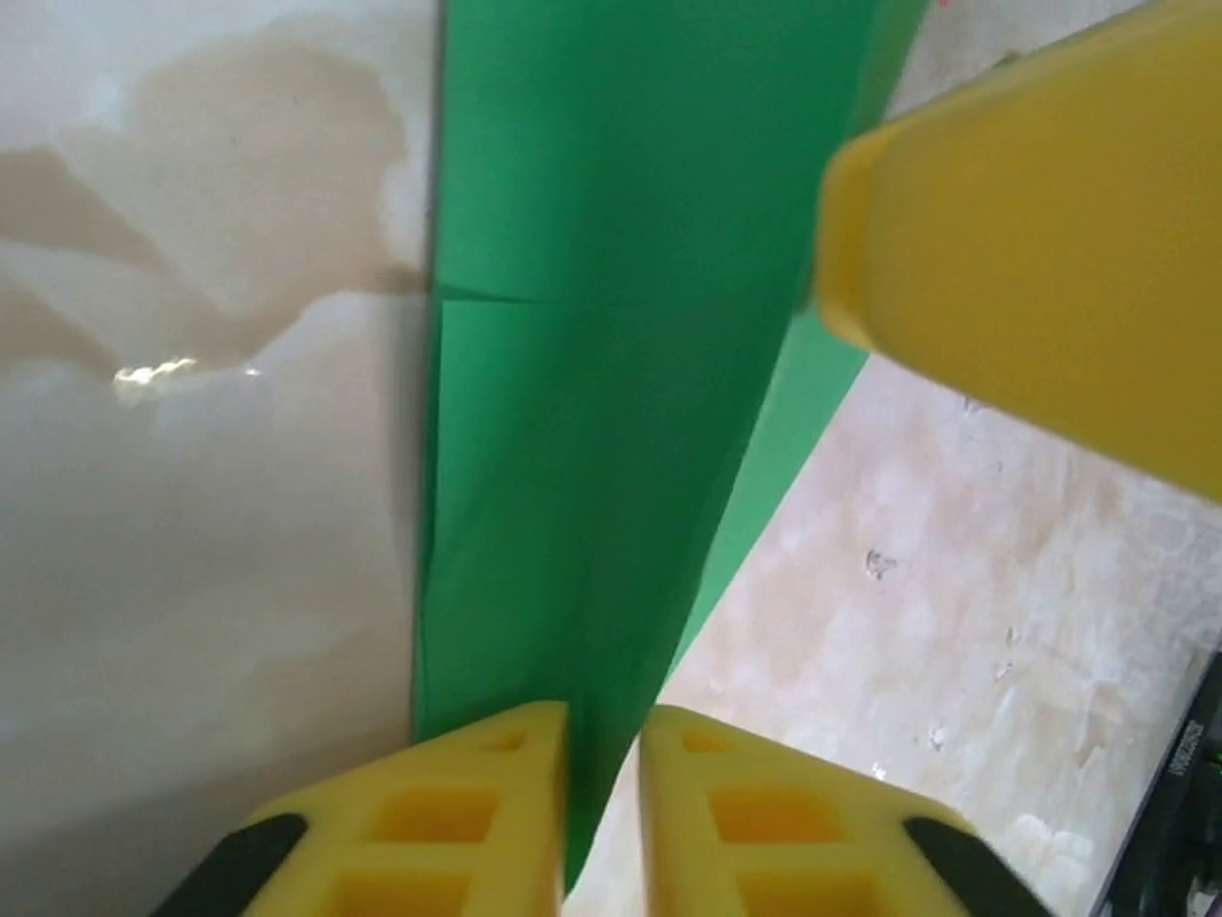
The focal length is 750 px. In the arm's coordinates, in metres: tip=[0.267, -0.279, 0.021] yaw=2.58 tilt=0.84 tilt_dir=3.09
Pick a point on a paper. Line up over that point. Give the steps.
Paper: pixel (573, 478)
Spot straight below the gripper: (605, 739)
Gap right in the picture ≈ -0.002 m
Gap up in the picture ≈ 0.033 m
Picture right, in the arm's axes = (cos(yaw), sin(yaw)) = (cos(2.58), sin(2.58)) = (-0.846, 0.533)
Picture up, in the arm's axes = (-sin(yaw), cos(yaw)) = (-0.533, -0.846)
Move = gap right · picture right + gap up · picture up = -0.002 · (-0.846, 0.533) + 0.033 · (-0.533, -0.846) = (-0.016, -0.029) m
Goal = tip + move = (0.267, -0.279) + (-0.016, -0.029) = (0.251, -0.308) m
Length of the move = √((-0.016)² + (-0.029)²) = 0.033 m
Lined up to begin with (within 0.02 m)? 0.033 ≥ 0.02, so no
